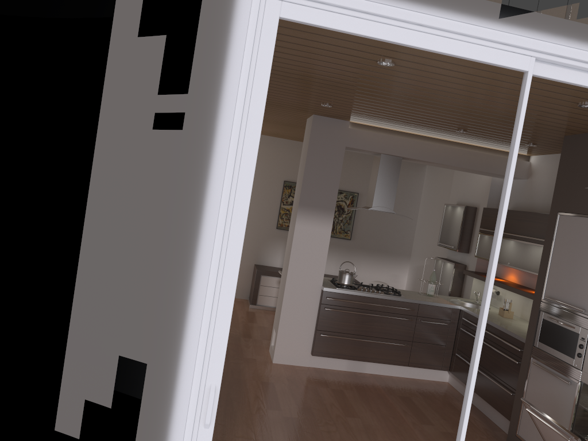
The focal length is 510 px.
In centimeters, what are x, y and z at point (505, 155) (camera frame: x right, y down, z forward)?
(238, -73, 575)

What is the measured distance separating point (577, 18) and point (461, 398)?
433cm

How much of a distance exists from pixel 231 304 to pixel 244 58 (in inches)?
36.2

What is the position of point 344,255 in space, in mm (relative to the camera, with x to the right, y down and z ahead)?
(856, 595, 8578)

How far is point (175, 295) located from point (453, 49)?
1429mm

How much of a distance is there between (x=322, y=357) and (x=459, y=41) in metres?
4.22

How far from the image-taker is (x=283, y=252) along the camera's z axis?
27.6 ft

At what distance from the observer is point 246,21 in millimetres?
1848

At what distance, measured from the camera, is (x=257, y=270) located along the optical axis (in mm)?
7834

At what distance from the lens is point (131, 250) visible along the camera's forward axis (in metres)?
1.85

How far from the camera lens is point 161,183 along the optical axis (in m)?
1.85

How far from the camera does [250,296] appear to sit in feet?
26.7

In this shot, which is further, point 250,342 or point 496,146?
point 250,342

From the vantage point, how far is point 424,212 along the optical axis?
8485 mm

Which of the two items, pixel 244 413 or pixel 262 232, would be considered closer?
pixel 244 413

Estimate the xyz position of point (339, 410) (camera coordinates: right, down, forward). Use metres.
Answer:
(0.40, 1.70, 4.54)

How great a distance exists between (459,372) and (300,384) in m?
1.80

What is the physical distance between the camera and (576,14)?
2033 millimetres

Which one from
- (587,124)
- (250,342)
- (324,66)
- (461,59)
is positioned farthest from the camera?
(250,342)

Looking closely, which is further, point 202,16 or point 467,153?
point 467,153

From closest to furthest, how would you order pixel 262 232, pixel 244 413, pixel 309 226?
pixel 244 413
pixel 309 226
pixel 262 232

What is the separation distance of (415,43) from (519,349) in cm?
348

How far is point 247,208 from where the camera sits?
1930 millimetres
